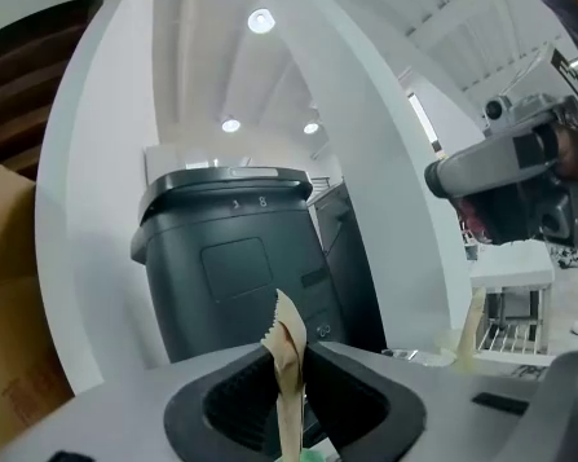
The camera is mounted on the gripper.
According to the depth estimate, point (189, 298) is 36.5cm from the camera.
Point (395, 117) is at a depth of 43.8cm.
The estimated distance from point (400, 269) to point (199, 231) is 53.0cm.
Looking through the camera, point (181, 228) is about 39.9cm away.
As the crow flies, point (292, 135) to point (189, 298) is 527.4cm.
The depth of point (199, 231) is 41.5cm.
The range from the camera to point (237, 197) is 48.1cm.
